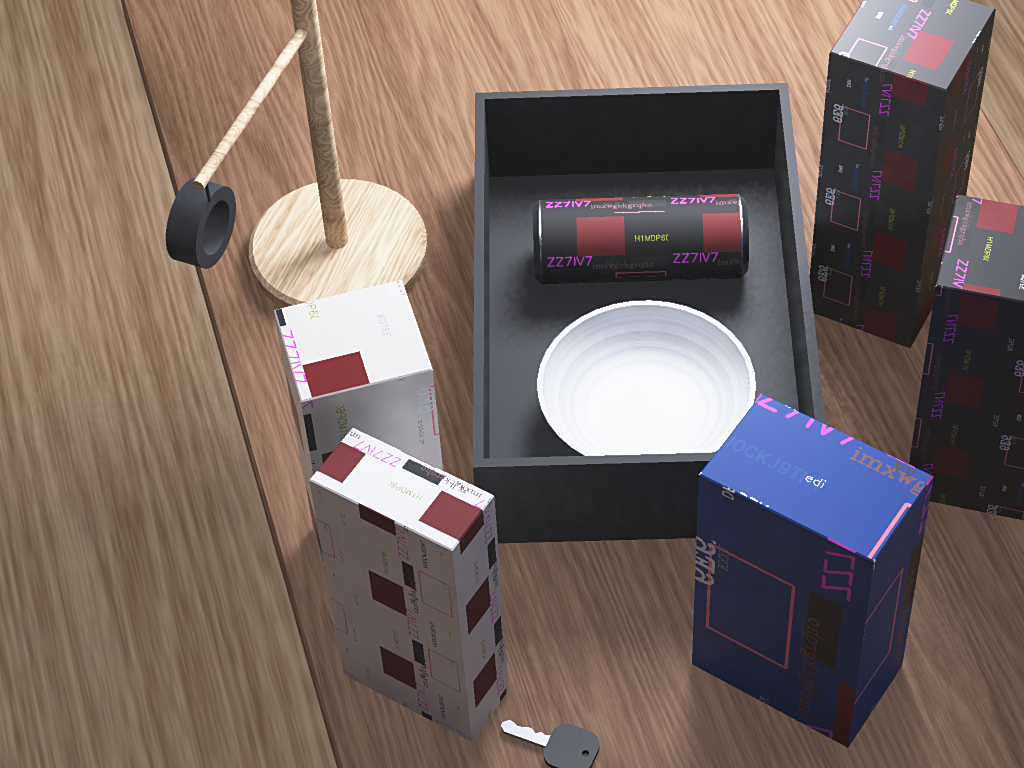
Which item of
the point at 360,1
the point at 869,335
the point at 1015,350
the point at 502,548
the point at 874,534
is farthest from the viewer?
the point at 360,1

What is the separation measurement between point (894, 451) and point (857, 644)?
231mm

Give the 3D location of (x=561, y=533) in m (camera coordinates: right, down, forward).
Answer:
(0.029, 0.087, 1.387)

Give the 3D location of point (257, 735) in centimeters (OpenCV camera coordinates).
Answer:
(-22.4, 31.0, 209.7)

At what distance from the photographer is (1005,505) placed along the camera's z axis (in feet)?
4.539

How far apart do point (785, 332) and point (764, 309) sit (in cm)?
2.3

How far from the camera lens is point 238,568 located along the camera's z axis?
221.0cm

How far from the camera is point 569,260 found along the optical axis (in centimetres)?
148.0

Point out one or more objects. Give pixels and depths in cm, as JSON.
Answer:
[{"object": "box", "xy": [806, 567], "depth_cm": 119.9}]

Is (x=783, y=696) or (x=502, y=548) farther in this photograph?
(x=502, y=548)

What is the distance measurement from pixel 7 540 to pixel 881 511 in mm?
1252

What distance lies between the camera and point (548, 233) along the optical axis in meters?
1.477

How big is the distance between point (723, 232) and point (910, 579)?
30.8 cm

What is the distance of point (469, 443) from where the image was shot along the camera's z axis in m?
1.442

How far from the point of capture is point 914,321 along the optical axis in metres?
1.455

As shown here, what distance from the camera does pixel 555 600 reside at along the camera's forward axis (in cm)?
136.8

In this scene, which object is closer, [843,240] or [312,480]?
[312,480]

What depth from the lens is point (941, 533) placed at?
138.7cm
